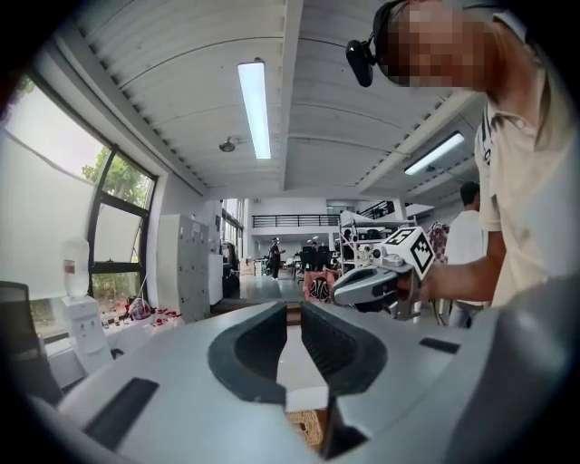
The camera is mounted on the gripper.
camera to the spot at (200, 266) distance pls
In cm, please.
217.5 centimetres

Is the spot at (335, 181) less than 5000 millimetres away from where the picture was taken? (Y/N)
Y

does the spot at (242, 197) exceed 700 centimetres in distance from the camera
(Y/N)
N

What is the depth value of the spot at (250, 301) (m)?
2.850 metres

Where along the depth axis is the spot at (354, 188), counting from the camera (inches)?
131.4 inches

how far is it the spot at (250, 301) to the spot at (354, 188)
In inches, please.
150.2 inches

